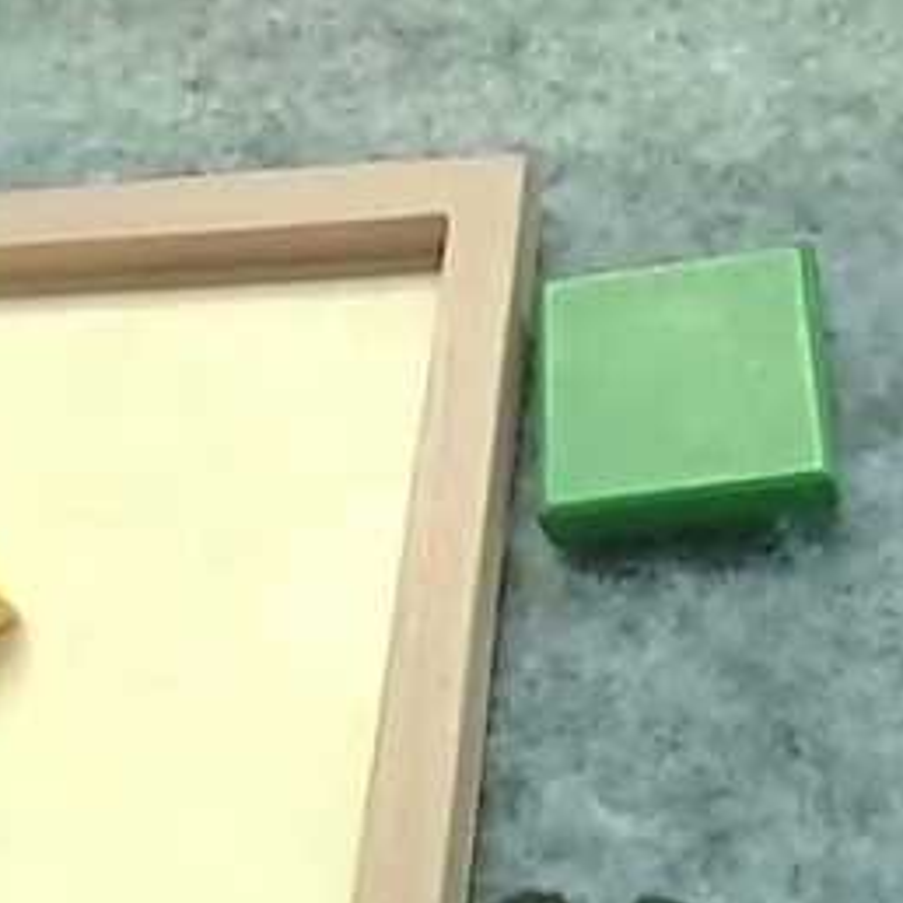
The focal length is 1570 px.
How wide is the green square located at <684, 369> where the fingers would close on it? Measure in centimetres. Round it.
about 3 cm
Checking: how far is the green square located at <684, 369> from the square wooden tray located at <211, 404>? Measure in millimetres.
about 65 mm
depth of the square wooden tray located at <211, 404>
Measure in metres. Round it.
about 0.21 m
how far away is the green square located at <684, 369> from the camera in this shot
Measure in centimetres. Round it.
about 19 cm
